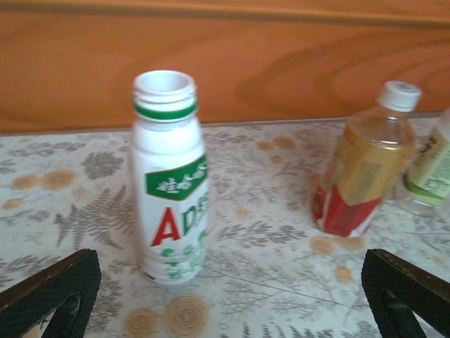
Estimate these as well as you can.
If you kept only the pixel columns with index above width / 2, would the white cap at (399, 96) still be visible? Yes
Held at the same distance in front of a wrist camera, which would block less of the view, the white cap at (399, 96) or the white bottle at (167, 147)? The white cap
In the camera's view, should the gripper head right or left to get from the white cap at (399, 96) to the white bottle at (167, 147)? Left
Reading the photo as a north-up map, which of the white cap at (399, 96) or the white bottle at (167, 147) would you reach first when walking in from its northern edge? The white cap
